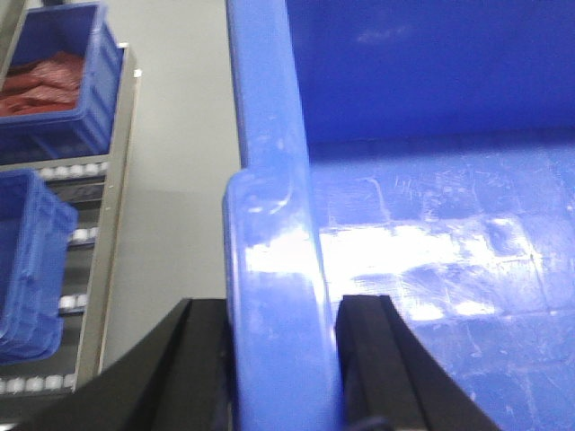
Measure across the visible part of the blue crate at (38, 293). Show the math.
Physical span ≈ 35.1 cm
Endpoints: (38, 177), (38, 357)
Span in pixels = 357 - 177 = 180 px
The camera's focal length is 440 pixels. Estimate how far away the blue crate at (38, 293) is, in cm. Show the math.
Distance from the camera = focal length * physical span / span in pixels = 440 * 35.1 / 180 = 85.8 cm
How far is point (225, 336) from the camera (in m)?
0.096
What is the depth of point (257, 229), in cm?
11.3
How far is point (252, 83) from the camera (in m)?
0.111
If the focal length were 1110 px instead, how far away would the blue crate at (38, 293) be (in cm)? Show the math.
Distance from the camera = focal length * physical span / span in pixels = 1110 * 35.1 / 180 = 216.4 cm
